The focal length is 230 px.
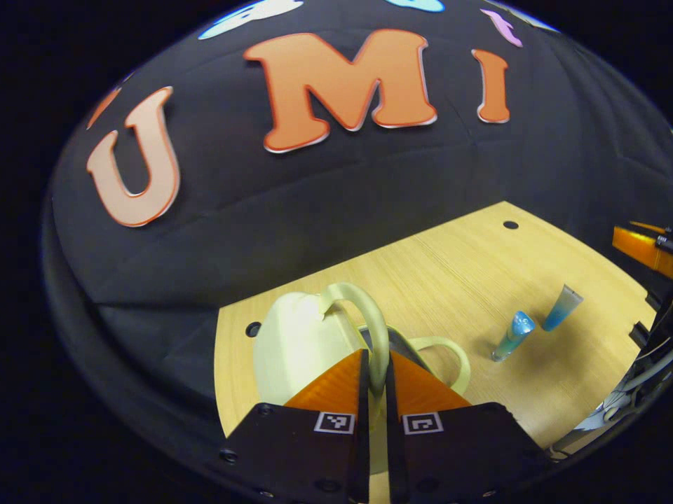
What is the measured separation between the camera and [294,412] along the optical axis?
2.53 inches

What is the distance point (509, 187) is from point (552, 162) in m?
0.180

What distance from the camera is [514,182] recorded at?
0.429m

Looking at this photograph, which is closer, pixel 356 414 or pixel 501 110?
pixel 356 414

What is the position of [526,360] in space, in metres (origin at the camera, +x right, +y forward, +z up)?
(0.263, 0.198, -0.182)

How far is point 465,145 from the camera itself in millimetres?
377

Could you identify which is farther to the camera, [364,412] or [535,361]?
[535,361]

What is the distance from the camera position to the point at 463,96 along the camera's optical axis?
291 mm

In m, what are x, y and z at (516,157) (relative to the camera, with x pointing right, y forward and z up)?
(0.427, 0.373, 0.275)

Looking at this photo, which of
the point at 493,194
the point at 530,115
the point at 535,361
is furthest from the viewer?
the point at 493,194

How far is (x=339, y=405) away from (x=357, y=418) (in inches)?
0.51

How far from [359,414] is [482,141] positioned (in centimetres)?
56.1

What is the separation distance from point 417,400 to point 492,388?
250 mm

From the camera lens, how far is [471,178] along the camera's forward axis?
43.2 cm

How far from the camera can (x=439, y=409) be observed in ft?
0.205

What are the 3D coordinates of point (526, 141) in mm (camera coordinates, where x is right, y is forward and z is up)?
(438, 328, 318)

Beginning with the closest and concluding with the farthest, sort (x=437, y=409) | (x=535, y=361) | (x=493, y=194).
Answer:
(x=437, y=409), (x=535, y=361), (x=493, y=194)

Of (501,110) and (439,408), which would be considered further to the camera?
(501,110)

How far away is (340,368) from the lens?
0.110 metres

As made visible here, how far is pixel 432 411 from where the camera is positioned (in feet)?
0.204

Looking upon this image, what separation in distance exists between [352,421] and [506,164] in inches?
24.36

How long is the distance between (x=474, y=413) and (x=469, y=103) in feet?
1.736

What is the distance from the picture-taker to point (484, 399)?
0.609 feet
